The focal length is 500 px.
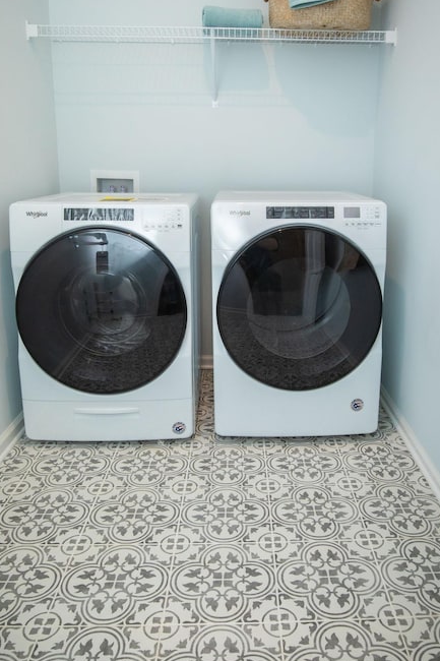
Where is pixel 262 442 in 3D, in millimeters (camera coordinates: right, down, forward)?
(158, 415, 1885)

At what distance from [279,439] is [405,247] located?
855 millimetres

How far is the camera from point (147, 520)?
1482 mm

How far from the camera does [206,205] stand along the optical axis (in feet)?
7.53

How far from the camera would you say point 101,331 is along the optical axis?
5.60 ft

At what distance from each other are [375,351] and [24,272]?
1.24 metres

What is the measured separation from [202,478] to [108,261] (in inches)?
30.9

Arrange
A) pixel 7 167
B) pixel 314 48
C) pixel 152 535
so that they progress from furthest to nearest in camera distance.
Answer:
pixel 314 48, pixel 7 167, pixel 152 535

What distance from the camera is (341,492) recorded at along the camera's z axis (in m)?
1.60

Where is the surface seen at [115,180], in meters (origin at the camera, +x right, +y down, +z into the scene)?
(-0.49, -0.70, 2.26)

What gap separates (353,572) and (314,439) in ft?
2.08

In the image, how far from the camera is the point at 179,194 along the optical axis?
202 centimetres

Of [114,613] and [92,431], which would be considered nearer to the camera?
[114,613]

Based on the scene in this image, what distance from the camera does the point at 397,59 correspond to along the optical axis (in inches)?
74.4

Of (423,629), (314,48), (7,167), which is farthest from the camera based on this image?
(314,48)

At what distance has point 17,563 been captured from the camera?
1322 mm

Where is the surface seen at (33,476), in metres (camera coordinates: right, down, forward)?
(-0.63, 0.49, 1.68)

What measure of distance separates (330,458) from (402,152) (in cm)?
117

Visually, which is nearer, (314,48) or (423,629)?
(423,629)

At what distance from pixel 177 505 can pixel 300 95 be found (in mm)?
1762

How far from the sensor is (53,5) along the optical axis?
6.67 ft

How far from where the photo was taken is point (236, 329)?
1.71 metres
